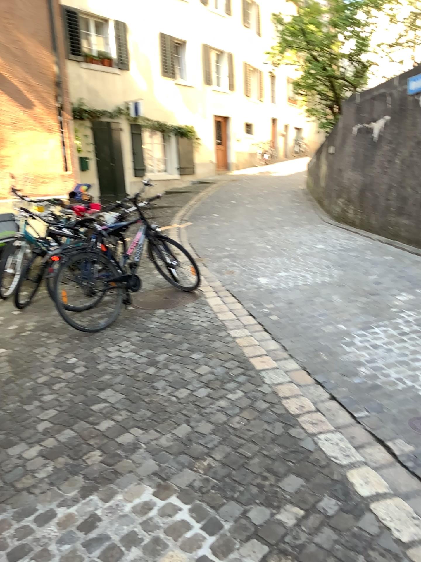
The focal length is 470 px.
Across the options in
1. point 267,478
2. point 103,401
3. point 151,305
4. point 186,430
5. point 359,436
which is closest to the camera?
point 267,478

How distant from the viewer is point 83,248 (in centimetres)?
414

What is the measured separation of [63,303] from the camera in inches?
155

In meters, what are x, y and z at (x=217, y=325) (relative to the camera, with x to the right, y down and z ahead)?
(0.05, 0.38, 3.94)

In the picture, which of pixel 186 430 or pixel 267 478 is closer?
pixel 267 478

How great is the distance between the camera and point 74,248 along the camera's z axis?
163 inches

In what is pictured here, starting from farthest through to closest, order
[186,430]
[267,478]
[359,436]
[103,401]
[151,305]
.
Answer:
1. [151,305]
2. [103,401]
3. [186,430]
4. [359,436]
5. [267,478]

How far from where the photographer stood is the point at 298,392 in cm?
271

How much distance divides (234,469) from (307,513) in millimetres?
399

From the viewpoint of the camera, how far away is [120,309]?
4477mm

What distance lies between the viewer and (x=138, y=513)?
6.29ft

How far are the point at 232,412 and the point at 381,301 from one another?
7.67 feet

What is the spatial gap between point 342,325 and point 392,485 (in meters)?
1.93

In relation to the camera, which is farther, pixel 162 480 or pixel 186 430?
pixel 186 430

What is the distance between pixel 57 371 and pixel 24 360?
44cm

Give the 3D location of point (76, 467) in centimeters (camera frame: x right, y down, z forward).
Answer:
(-65, 91, 226)

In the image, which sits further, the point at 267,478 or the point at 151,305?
the point at 151,305

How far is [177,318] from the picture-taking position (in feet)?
13.7

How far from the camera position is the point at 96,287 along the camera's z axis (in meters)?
4.14

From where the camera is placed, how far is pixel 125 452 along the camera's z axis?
2.33m

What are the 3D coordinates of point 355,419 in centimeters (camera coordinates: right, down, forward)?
(75, 73, 244)

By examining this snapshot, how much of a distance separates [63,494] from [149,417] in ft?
2.10

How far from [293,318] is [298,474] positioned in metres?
2.06
